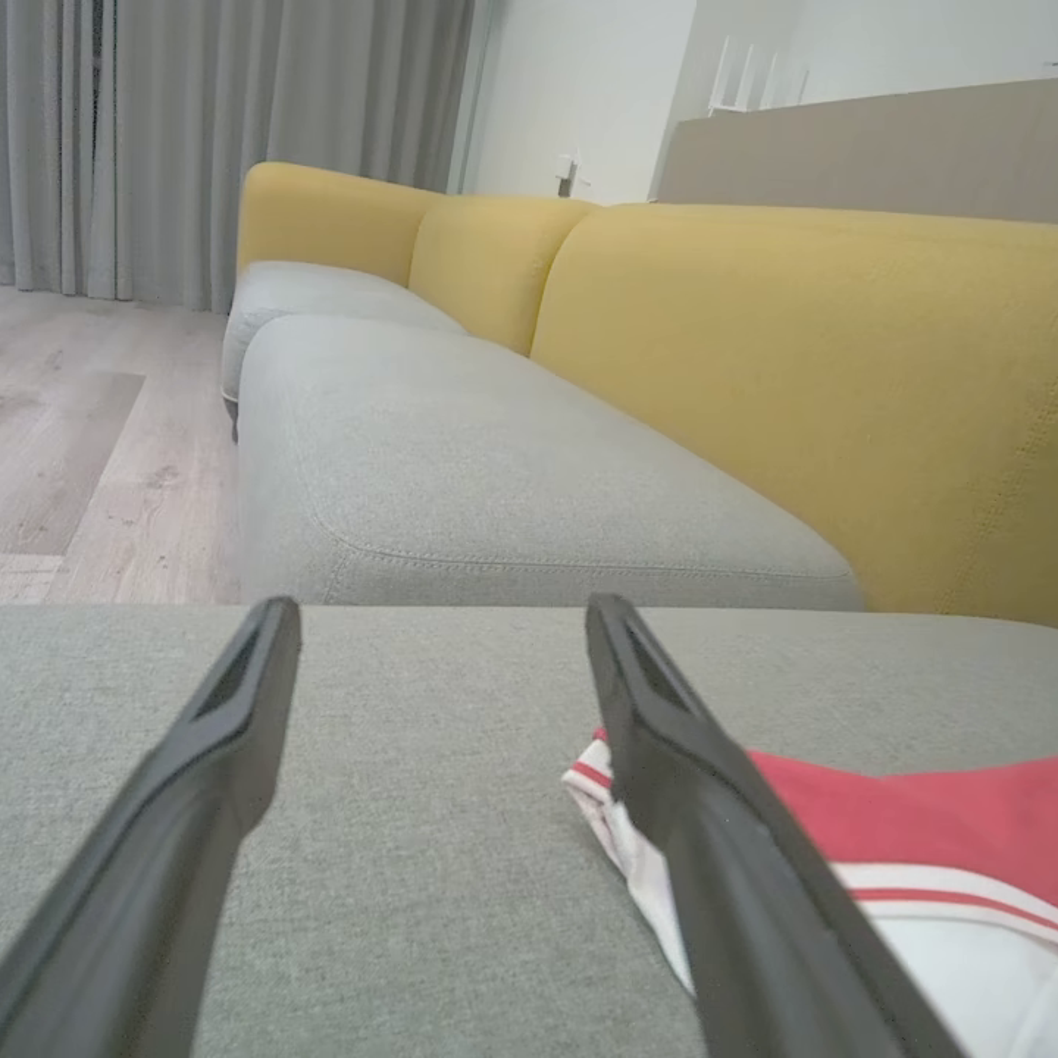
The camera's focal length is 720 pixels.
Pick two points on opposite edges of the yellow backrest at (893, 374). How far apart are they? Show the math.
True span ≈ 41.4 cm
Edges: (864, 589), (915, 216)
Span in pixels = √((915 − 864)² + (589 − 216)²) = 376 px
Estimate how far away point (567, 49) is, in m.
2.22
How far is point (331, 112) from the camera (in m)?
3.16
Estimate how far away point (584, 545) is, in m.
0.59
